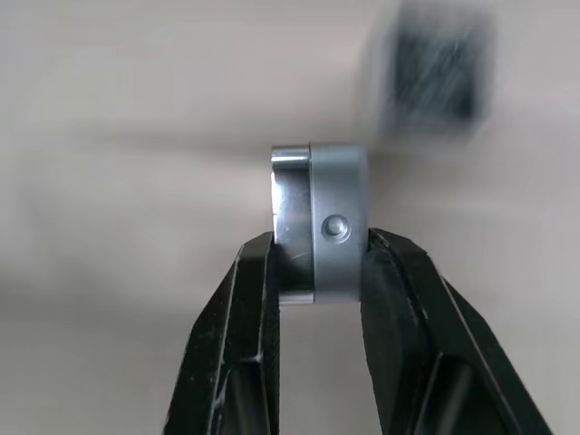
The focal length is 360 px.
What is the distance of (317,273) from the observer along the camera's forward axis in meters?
0.087

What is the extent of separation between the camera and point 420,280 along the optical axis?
0.220 ft

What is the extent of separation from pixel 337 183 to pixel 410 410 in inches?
1.93

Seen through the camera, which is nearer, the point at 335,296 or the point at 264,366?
the point at 264,366

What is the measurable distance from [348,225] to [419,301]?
0.027m

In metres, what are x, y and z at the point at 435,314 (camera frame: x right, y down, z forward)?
(0.026, 0.017, 0.061)

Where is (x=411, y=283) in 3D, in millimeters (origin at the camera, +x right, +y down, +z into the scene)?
(23, 12, 66)

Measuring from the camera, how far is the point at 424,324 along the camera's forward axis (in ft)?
0.197

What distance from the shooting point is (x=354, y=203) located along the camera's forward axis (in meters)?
0.085

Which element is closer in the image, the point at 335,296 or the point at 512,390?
the point at 512,390

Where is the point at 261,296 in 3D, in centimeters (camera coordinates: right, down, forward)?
(-0.5, 1.5, 6.7)

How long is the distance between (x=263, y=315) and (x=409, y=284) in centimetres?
2.8

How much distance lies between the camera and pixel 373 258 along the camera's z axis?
80 millimetres

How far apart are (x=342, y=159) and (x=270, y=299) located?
0.038m

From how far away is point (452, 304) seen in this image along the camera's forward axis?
63 millimetres

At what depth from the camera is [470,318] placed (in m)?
0.062

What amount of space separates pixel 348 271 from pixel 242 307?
0.031m

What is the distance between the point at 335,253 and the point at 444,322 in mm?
31

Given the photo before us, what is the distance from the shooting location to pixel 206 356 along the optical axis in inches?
2.34

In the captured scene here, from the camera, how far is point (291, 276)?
0.289ft
